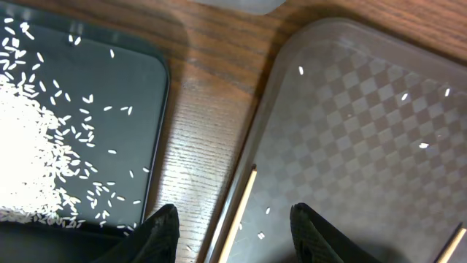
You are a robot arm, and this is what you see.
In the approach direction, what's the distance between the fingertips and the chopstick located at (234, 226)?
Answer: 9.1 cm
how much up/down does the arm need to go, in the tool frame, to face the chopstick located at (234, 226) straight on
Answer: 10.7 cm down
